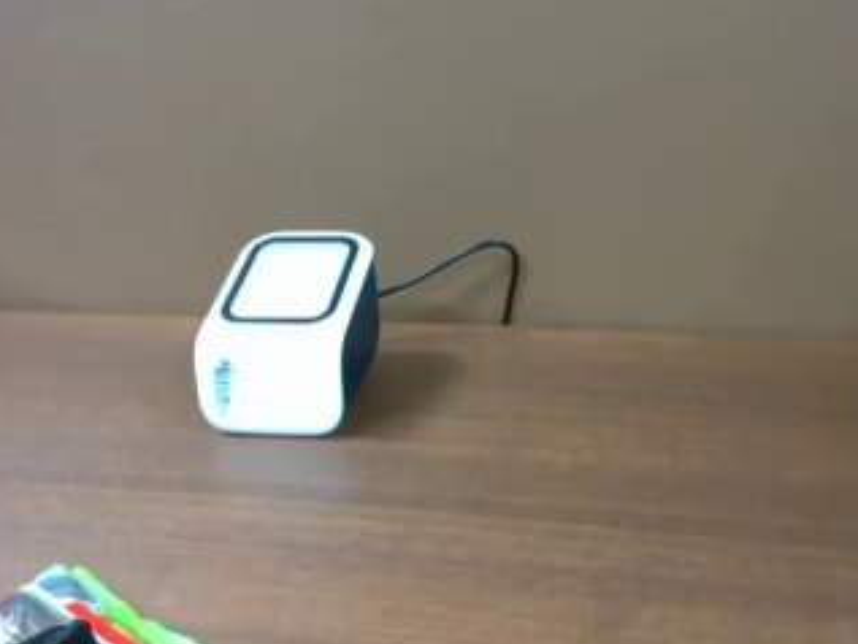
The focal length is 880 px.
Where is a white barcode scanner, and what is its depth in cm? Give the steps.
Pixel: (290, 328)
Endpoints: (198, 332), (377, 332)
Span in the image = 377 − 198 = 179 px
True span ≈ 10.3 cm
Depth = focal length × true span ÷ span in the image = 880 × 10.3 ÷ 179 = 50.6 cm
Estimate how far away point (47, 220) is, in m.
0.68
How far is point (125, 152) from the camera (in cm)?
64.5
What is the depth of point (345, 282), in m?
0.53
